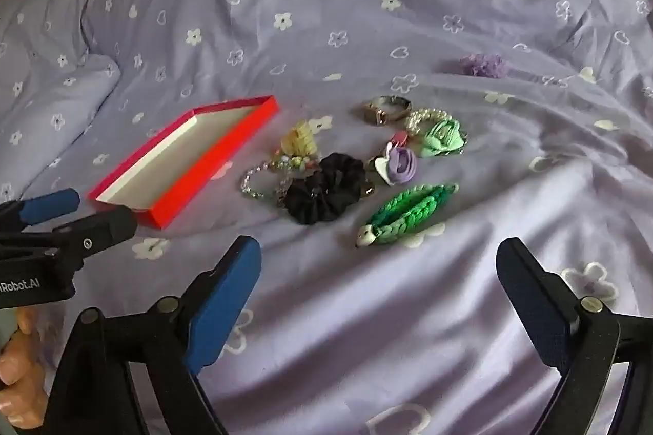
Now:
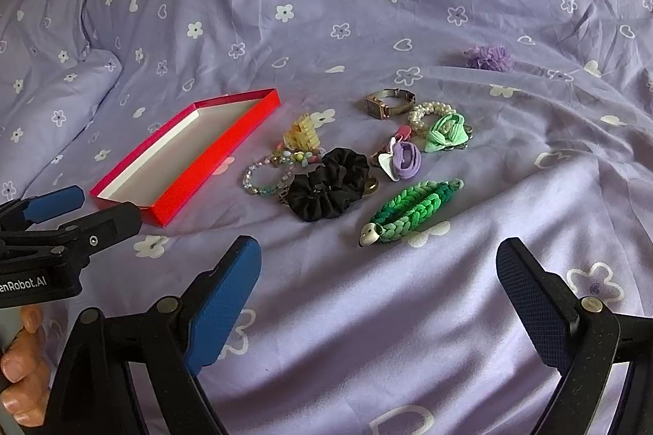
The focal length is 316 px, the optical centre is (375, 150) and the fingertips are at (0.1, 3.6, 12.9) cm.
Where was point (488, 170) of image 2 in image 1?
[482, 174]
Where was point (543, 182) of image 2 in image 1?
[536, 185]
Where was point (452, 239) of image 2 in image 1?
[447, 239]
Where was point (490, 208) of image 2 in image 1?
[485, 210]
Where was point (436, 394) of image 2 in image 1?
[432, 392]
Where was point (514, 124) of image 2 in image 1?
[509, 129]
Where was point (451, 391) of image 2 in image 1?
[448, 389]
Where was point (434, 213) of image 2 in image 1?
[429, 215]
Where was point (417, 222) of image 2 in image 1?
[413, 224]
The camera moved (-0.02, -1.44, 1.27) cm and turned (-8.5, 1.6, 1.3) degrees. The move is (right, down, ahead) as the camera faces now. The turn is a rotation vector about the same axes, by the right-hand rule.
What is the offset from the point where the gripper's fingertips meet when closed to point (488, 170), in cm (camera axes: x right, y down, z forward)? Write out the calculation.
Match in image 1: (482, 174)
Lens distortion: too large to triangulate
Estimated depth ≈ 26.3 cm
Right of the camera ≈ 9.9 cm
Down from the camera ≈ 1.8 cm
From the fingertips = (right, down, depth) - fingertips = (9.9, 1.8, 26.3) - (0.1, 3.6, 12.9) = (9.8, -1.8, 13.4) cm
Would the fingertips close on that exact spot? no
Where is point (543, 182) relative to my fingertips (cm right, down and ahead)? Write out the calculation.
Match in image 1: (536, 185)
Lens distortion: too large to triangulate
Estimated depth ≈ 21.2 cm
Right of the camera ≈ 12.6 cm
Down from the camera ≈ 2.4 cm
From the fingertips = (right, down, depth) - fingertips = (12.6, 2.4, 21.2) - (0.1, 3.6, 12.9) = (12.5, -1.2, 8.3) cm
Would the fingertips close on that exact spot? no
